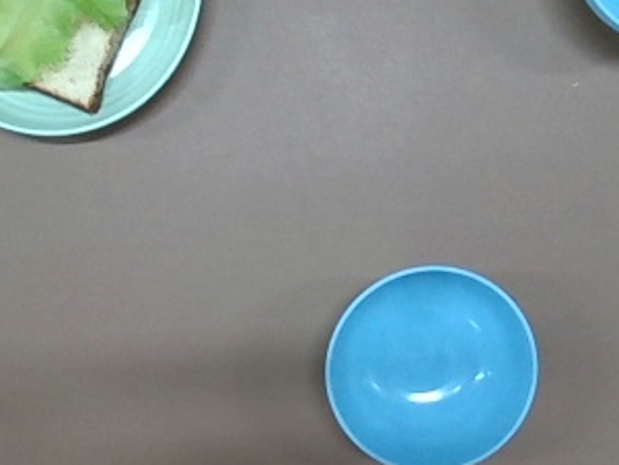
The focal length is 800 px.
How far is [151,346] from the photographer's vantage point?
55.1 centimetres

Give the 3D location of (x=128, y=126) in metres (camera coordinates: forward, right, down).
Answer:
(0.543, -0.122, -0.071)

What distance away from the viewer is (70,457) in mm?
555

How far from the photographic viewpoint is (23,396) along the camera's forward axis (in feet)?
1.813

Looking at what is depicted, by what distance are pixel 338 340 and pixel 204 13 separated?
23.3cm

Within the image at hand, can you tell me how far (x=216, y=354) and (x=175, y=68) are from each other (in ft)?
0.642

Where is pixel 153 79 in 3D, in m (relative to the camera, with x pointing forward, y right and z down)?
(0.530, -0.103, -0.099)

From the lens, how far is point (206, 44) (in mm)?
540

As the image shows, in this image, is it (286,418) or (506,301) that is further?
(286,418)

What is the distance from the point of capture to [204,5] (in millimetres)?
539

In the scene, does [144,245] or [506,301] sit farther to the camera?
[144,245]

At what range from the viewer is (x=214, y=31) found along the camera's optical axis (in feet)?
1.771

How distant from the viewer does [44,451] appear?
55.5cm

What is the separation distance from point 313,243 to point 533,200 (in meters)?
0.151

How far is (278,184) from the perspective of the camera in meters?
0.545

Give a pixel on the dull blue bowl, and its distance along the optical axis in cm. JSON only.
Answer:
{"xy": [428, 367], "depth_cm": 54.0}

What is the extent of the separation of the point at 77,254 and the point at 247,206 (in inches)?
4.82
